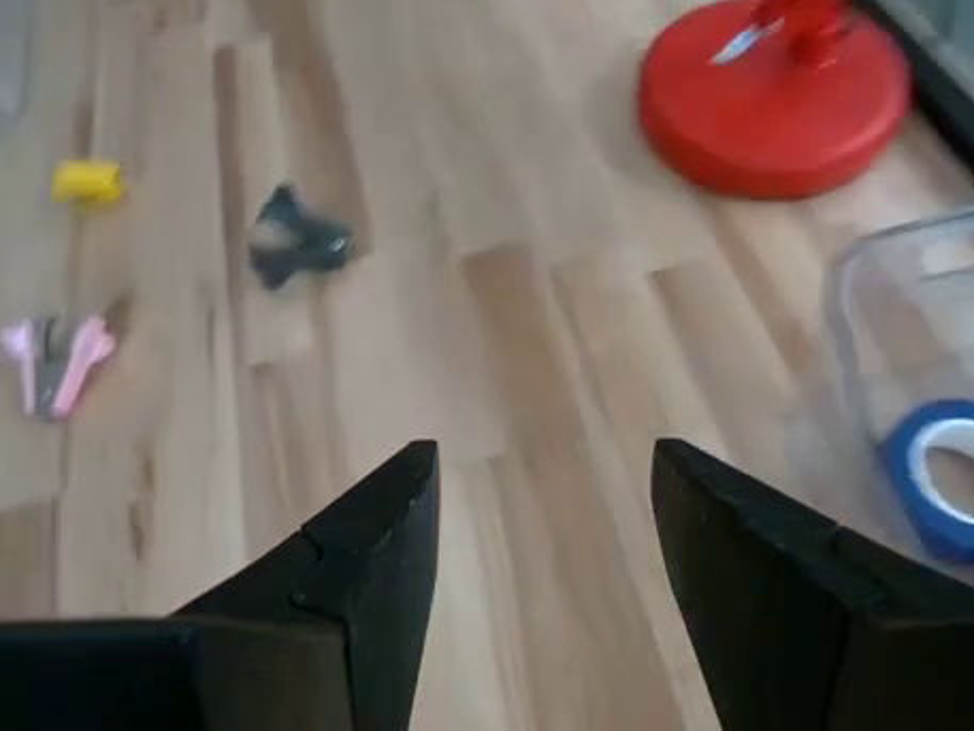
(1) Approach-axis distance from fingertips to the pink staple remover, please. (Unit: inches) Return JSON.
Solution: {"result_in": 9.6}
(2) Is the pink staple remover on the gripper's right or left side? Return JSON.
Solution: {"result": "left"}
